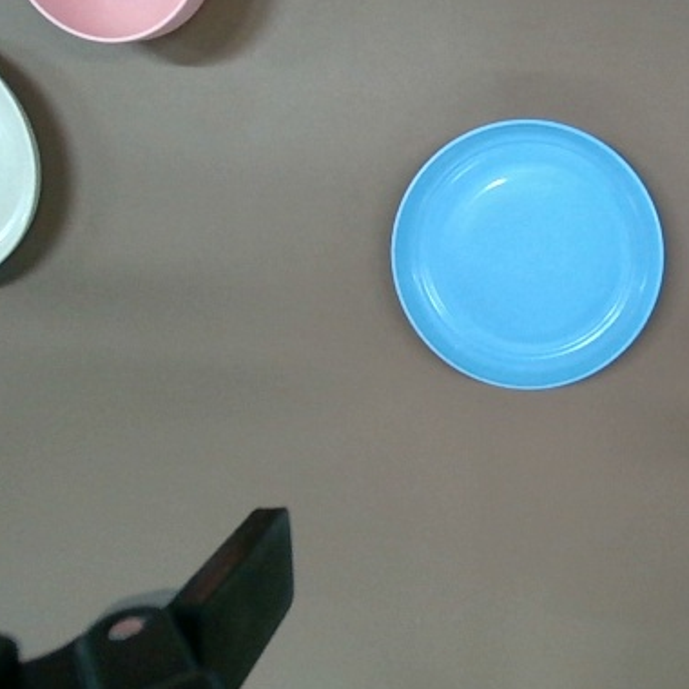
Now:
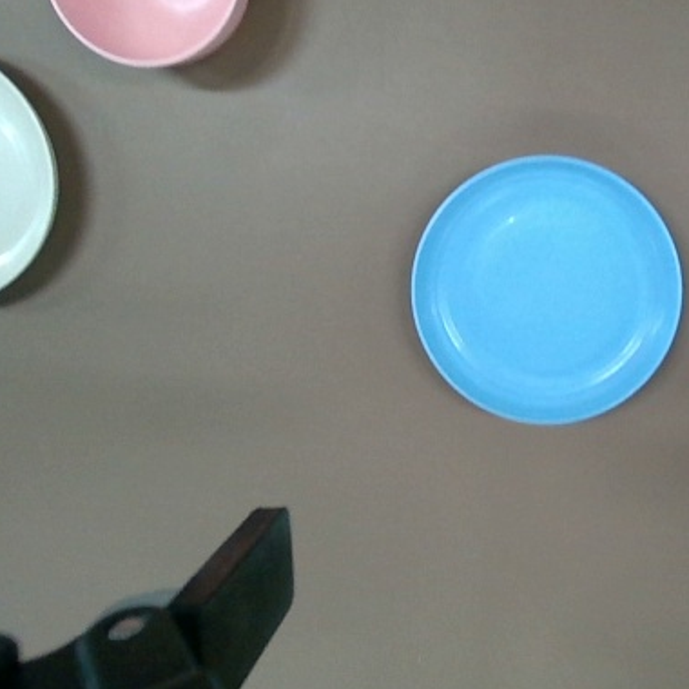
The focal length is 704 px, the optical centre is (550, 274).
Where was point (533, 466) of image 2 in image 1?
[522, 432]
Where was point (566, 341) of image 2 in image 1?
[549, 307]
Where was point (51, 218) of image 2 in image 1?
[36, 199]
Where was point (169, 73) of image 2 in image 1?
[141, 48]
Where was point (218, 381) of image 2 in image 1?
[208, 356]
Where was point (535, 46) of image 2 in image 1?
[508, 6]
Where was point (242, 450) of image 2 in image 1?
[235, 423]
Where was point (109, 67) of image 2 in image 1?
[83, 46]
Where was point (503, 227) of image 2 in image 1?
[481, 193]
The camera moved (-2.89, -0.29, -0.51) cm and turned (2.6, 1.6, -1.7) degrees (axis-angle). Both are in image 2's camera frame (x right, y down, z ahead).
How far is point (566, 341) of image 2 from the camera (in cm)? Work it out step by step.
In image 1: (549, 307)
Lens distortion: small
Without the rotation = (549, 307) rotated by (-2.6, -1.6, 1.7) degrees = (528, 339)
Parallax in x = 528 − 566 = -38 px
Pixels from centre = 528 − 550 = -22 px
Depth = (focal length × move right − pixels from centre × move ahead) ÷ parallax = (704 × (-2.89) − (-22) × (-0.51)) ÷ (-38) = (-2034.56 − 11.22) ÷ (-38) = -2045.78 ÷ (-38) = 53.8 cm
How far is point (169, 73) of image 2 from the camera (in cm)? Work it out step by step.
In image 1: (141, 48)
Lens distortion: small
Without the rotation = (141, 48) rotated by (-2.6, -1.6, 1.7) degrees = (127, 67)
Parallax in x = 127 − 169 = -42 px
Pixels from centre = 127 − 550 = -423 px
Depth = (focal length × move right − pixels from centre × move ahead) ÷ parallax = (704 × (-2.89) − (-423) × (-0.51)) ÷ (-42) = (-2034.56 − 215.73) ÷ (-42) = -2250.29 ÷ (-42) = 53.6 cm
